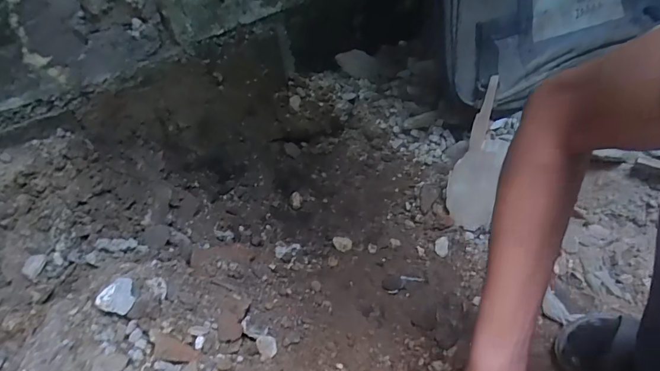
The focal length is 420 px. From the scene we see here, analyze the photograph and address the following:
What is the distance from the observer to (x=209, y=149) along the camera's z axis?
36.65 inches

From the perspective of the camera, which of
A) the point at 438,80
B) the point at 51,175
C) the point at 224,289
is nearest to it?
the point at 224,289

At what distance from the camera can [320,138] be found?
96.4 cm

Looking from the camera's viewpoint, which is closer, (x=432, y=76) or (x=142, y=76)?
(x=142, y=76)

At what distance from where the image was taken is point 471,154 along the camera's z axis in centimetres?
74.3

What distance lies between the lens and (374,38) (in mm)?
1177

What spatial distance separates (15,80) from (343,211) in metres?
0.600

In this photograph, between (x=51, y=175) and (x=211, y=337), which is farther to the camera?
(x=51, y=175)

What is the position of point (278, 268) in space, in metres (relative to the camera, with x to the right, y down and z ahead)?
(-0.091, 0.144, 0.737)

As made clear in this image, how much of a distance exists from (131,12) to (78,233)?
0.395m

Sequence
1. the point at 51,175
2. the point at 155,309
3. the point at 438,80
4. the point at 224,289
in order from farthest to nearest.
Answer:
the point at 438,80
the point at 51,175
the point at 224,289
the point at 155,309

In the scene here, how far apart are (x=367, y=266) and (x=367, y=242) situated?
52 mm

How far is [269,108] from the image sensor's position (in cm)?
96.5

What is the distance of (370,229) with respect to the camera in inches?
31.08

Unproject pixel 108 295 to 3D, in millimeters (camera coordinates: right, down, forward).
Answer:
(-315, 156, 600)

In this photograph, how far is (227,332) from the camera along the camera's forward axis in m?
0.620

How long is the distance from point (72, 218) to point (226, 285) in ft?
1.017

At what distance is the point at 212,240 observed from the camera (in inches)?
31.25

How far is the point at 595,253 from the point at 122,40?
2.853 feet

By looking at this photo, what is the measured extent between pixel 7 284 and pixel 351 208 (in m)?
0.603

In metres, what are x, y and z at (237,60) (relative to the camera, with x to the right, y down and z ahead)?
(-0.193, -0.261, 0.879)

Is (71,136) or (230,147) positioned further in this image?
(230,147)

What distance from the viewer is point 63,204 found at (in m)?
0.752
